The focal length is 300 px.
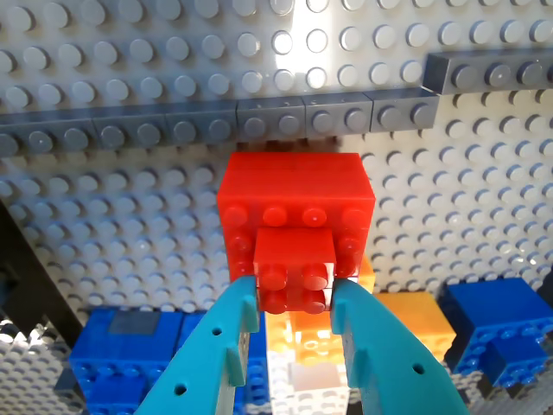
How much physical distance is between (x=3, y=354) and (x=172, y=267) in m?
0.091

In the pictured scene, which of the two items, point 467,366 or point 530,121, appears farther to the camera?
point 467,366

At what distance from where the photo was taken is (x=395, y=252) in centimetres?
10.3

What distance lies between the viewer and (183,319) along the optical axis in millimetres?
108

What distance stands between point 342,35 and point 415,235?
0.217 feet

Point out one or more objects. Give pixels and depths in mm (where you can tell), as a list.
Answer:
- grey baseplate (104, 234): 90 mm
- small red Lego brick (294, 260)
- white brick (307, 384): 93 mm
- larger red block (294, 191)

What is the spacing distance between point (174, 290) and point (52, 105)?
0.212ft

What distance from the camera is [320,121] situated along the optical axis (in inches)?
2.56

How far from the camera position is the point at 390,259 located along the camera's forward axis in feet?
0.345

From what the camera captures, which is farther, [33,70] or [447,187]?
[447,187]

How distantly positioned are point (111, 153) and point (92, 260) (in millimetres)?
40

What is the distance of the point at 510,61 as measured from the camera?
63 mm

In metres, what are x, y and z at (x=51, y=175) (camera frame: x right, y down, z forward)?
(-0.059, -0.008, 0.078)

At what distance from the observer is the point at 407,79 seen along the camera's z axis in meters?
0.070

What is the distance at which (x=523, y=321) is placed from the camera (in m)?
0.098

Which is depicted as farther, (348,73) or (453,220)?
(453,220)

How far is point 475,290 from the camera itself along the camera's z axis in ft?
0.357

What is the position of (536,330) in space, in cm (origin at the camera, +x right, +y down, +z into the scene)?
(8.7, 4.2, 10.1)
